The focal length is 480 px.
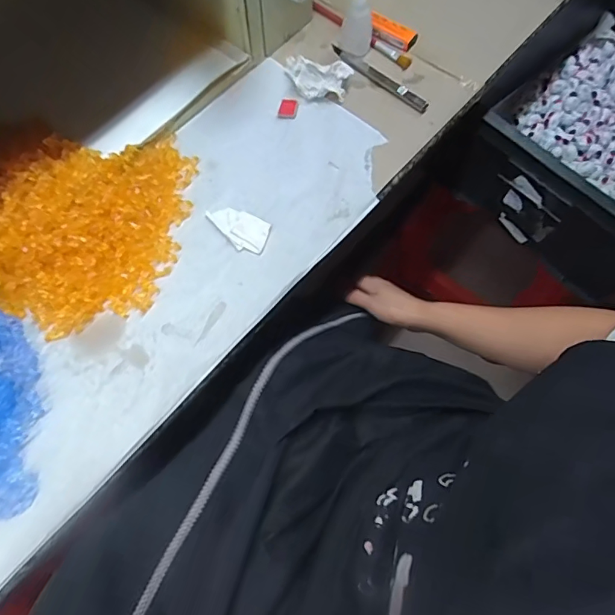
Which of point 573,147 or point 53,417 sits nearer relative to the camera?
point 53,417

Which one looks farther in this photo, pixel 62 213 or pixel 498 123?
pixel 498 123

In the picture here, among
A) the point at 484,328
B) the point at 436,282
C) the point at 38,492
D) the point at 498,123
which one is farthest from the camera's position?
the point at 436,282

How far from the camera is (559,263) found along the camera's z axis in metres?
0.67

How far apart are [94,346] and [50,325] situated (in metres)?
0.04

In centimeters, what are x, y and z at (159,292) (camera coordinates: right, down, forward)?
(-13.6, -1.4, 43.8)

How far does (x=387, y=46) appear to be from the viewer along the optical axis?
1.804 feet

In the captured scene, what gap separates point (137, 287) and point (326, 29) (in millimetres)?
385

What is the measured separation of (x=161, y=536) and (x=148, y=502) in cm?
3.2

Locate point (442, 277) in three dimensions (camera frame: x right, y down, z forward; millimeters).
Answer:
(292, -64, 1027)

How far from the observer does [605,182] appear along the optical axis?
2.412 feet

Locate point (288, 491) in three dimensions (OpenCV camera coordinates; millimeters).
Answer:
(-17, 163, 421)

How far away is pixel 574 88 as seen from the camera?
77.7cm

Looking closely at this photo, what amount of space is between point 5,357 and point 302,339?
274 mm

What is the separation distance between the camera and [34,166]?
43.4 cm

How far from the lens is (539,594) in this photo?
7.81 inches

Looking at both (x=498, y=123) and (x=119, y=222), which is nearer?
(x=119, y=222)

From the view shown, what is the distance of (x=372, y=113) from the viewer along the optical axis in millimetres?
527

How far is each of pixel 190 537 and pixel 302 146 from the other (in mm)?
392

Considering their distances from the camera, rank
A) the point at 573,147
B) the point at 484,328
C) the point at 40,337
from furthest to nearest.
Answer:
1. the point at 573,147
2. the point at 484,328
3. the point at 40,337

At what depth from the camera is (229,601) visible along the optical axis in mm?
378

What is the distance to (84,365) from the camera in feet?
1.34

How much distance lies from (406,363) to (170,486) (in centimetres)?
26.3
